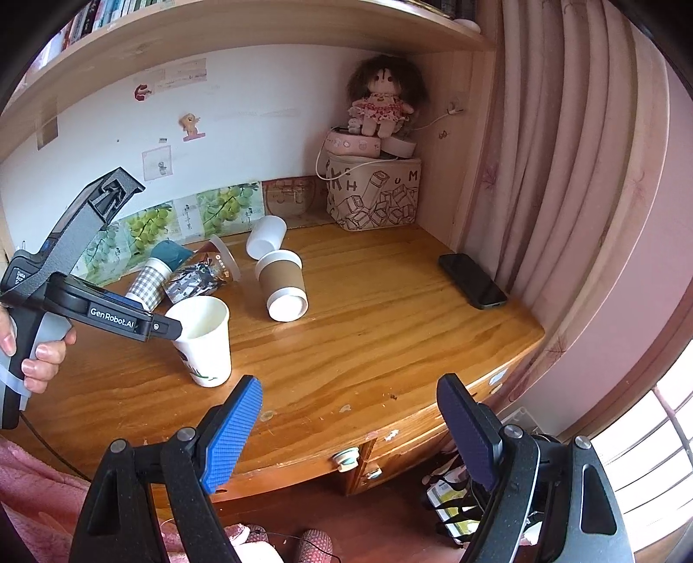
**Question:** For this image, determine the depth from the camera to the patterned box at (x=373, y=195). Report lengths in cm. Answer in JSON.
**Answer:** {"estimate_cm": 54.0}

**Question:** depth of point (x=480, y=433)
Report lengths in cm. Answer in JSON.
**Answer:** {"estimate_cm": 7.3}

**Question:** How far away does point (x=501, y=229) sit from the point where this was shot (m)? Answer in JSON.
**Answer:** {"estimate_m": 0.423}

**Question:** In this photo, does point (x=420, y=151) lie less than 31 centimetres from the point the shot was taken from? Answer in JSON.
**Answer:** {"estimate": false}

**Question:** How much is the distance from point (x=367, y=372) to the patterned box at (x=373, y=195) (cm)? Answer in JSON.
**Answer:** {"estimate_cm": 39.3}

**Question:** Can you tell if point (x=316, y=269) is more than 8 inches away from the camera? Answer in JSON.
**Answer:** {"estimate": true}

